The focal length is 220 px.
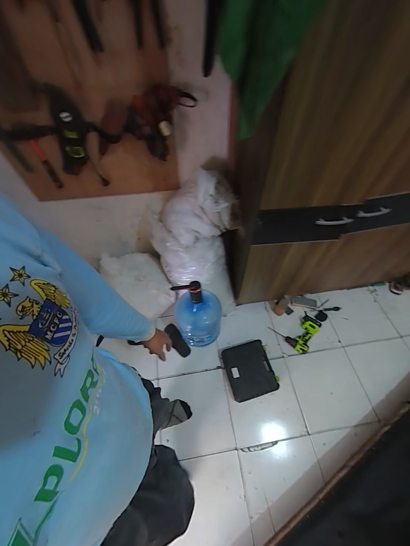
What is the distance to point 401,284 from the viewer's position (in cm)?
147.8

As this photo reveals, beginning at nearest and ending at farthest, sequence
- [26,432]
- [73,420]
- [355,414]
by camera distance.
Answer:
[26,432] → [73,420] → [355,414]

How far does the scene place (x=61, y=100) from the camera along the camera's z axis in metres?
0.685

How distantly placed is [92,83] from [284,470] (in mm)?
1776

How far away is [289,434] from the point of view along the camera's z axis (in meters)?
1.123

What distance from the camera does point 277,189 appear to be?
874 millimetres

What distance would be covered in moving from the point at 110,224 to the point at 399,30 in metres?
1.292

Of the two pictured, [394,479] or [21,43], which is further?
[394,479]

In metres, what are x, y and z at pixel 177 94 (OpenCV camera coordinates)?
(-0.095, -0.605, 0.732)

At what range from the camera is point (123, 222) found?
1266mm

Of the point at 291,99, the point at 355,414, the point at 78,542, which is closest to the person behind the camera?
the point at 78,542

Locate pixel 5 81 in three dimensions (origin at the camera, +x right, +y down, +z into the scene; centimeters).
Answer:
(-62.1, -59.5, 67.0)

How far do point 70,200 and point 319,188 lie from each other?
108.7cm

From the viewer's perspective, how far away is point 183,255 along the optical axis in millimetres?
1088

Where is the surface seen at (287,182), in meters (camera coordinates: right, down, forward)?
(0.318, -0.349, 0.833)

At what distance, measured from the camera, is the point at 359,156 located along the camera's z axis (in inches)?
26.79

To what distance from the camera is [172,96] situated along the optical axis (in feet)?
2.446

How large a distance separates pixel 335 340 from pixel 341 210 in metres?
0.922

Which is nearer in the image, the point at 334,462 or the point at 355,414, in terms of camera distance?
the point at 334,462

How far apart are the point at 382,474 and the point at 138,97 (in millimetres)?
1709

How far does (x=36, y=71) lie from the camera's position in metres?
0.654

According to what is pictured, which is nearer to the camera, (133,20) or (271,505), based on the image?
(133,20)

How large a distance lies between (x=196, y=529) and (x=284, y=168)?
1565mm
